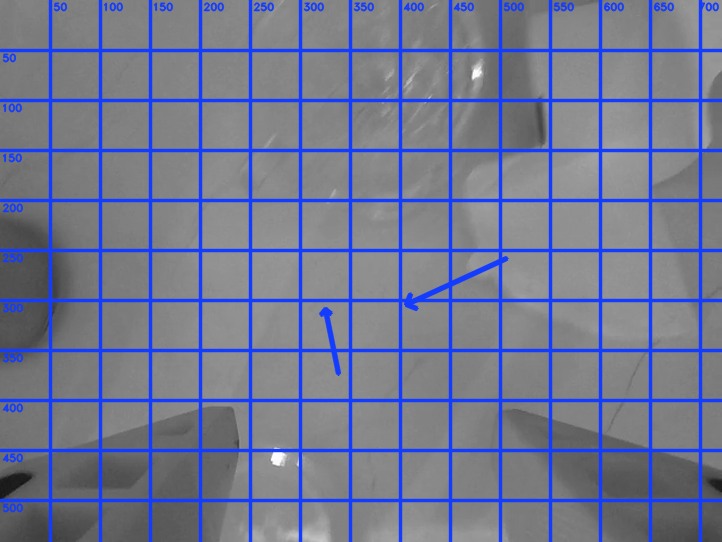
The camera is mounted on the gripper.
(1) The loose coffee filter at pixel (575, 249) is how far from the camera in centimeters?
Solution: 23.8 centimeters
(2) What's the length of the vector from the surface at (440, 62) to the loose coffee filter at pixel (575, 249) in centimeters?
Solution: 13.2 centimeters
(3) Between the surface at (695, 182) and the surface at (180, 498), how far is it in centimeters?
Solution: 27.0 centimeters
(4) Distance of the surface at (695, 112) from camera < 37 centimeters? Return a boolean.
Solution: true
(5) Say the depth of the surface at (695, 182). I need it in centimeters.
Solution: 22.8 centimeters
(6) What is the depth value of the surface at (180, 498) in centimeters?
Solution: 6.7 centimeters
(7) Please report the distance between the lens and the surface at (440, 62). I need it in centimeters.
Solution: 25.9 centimeters
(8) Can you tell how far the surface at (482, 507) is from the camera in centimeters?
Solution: 24.2 centimeters
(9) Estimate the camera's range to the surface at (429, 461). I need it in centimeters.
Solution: 24.9 centimeters
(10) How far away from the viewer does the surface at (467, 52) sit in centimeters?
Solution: 25.6 centimeters
